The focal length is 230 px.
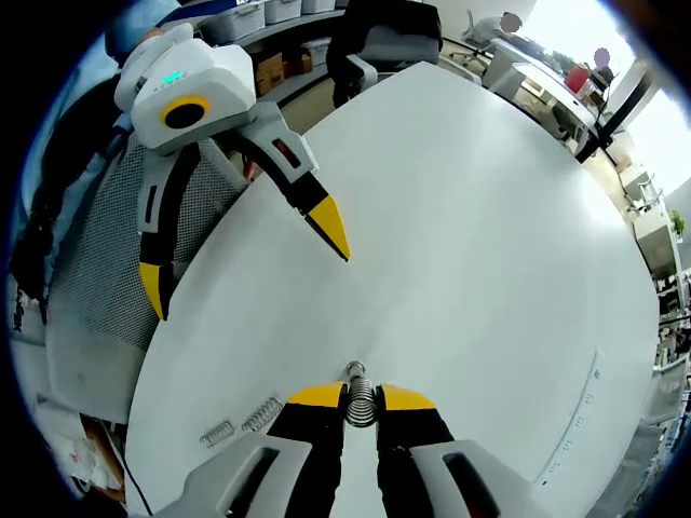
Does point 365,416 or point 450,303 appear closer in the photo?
point 365,416

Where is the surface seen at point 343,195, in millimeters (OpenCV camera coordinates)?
(-13, -88, 245)

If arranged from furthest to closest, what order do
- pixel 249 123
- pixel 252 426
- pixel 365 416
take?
pixel 252 426 → pixel 249 123 → pixel 365 416

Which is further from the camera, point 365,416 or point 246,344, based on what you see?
point 246,344

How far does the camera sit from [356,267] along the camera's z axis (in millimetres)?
225

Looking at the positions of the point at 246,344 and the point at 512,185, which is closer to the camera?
the point at 246,344

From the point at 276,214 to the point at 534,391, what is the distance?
0.379 metres

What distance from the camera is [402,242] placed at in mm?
233

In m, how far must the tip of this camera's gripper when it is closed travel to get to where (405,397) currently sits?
0.043

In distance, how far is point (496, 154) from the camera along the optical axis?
0.280 meters

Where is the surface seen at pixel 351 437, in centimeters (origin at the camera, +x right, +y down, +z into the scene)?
(-0.4, 15.8, 18.2)

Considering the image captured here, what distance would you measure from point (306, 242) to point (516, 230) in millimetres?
265

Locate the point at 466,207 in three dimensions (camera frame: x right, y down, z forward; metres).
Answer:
(0.136, -0.082, 0.248)

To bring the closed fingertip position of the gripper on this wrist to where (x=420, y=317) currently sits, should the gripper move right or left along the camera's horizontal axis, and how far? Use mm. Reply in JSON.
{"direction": "right", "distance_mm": 59}

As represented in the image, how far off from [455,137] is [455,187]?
4.23 inches

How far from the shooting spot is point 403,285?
221mm

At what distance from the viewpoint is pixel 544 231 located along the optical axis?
24.8 centimetres

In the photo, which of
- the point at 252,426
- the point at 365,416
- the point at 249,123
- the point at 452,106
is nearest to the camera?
the point at 365,416

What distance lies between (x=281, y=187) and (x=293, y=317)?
0.123 m

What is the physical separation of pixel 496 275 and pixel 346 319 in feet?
0.576

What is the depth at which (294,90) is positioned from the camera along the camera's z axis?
1.269 m

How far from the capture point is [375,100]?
29.7cm

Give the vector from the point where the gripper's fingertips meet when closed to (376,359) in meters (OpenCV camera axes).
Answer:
(0.016, 0.018, 0.078)

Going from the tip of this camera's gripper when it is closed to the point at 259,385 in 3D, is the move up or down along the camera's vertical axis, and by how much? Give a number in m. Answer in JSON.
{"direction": "down", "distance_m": 0.047}

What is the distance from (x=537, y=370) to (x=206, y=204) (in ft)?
1.514

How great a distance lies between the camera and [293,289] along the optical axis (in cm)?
21.7

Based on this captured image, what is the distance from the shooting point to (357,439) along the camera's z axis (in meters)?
0.182
